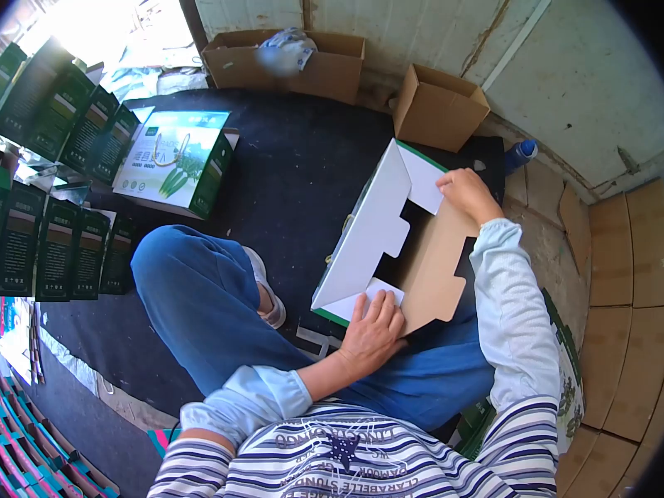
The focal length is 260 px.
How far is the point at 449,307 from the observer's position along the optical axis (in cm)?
33.3

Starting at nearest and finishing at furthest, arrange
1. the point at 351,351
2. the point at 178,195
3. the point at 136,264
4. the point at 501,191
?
the point at 136,264 → the point at 351,351 → the point at 178,195 → the point at 501,191

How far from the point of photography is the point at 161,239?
0.27m

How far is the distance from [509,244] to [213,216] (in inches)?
29.82

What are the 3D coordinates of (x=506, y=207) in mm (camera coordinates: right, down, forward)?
(657, -163, 786)

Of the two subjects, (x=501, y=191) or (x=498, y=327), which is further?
(x=501, y=191)

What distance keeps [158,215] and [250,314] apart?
0.63m

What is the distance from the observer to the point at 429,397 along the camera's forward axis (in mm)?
349

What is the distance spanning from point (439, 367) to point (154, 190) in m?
0.81

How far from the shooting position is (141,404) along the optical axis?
0.58 meters

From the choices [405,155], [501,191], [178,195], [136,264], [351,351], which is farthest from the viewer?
[501,191]

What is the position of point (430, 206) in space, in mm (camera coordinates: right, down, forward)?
(186, -82, 455)

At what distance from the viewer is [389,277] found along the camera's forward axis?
1.554 ft

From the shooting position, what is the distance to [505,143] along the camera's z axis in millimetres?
724

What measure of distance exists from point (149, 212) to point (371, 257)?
765 mm

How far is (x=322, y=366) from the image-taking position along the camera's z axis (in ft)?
1.09

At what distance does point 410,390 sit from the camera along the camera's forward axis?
0.36m

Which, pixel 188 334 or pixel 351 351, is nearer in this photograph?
pixel 188 334

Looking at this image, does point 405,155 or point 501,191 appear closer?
point 405,155

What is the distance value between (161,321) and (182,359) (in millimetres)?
68

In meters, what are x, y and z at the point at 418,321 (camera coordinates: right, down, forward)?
(0.134, 0.109, 0.366)

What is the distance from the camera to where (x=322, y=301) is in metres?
0.40

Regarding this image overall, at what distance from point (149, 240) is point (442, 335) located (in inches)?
19.62
